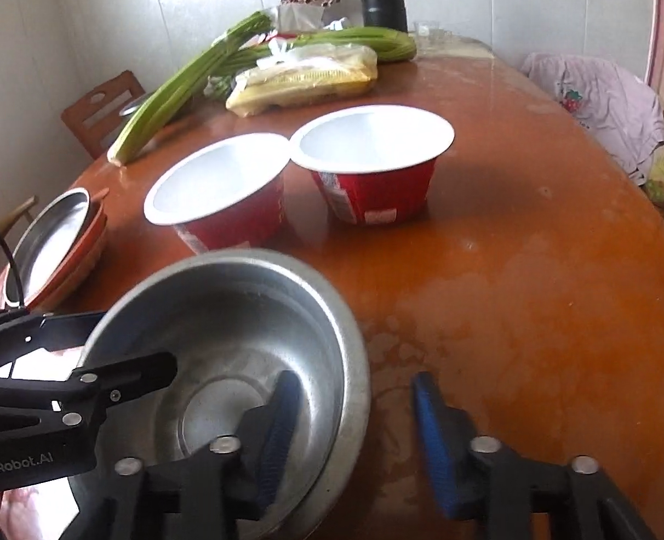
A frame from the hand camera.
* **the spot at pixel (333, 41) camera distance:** 52 centimetres
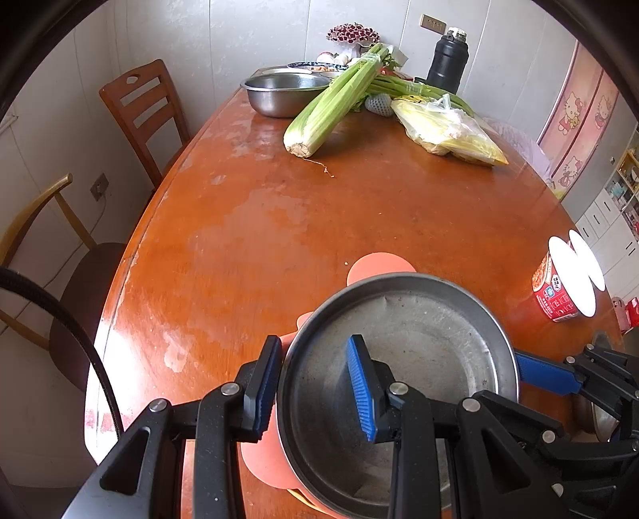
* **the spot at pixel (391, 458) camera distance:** 10 centimetres
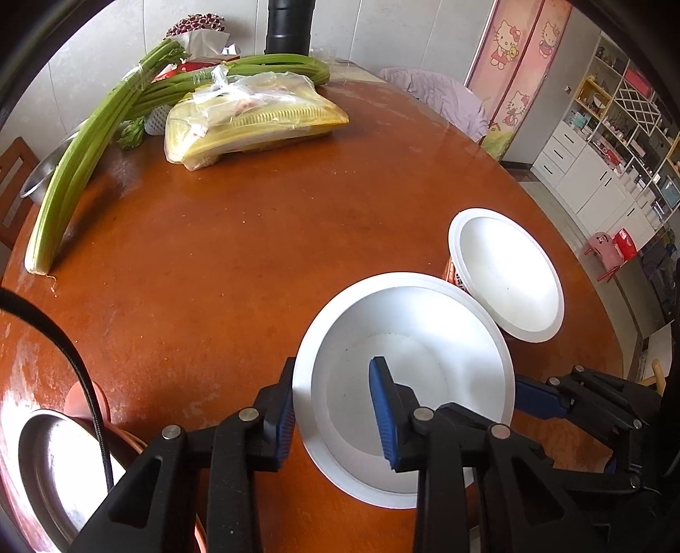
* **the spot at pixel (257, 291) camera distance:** 17 centimetres
